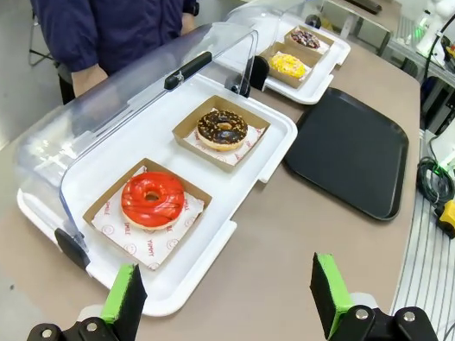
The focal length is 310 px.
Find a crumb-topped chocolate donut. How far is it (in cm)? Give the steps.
Position in the image: (222, 129)
Edges: (197, 130), (247, 130)
Span in pixels = 247 - 197 = 50 px
Actual span ≈ 9.2 cm
Depth = focal length · actual span / span in pixels = 310 · 9.2 / 50 = 57.0 cm
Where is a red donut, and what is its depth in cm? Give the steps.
Position in the image: (153, 194)
Edges: (121, 200), (184, 200)
Span in pixels = 184 - 121 = 63 px
Actual span ≈ 9.3 cm
Depth = focal length · actual span / span in pixels = 310 · 9.3 / 63 = 45.8 cm
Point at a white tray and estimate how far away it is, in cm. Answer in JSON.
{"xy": [170, 285], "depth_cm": 40.6}
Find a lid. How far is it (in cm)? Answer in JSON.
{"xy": [72, 133], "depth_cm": 32.8}
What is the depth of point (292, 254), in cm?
46.7
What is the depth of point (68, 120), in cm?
33.6
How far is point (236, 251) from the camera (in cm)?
45.7
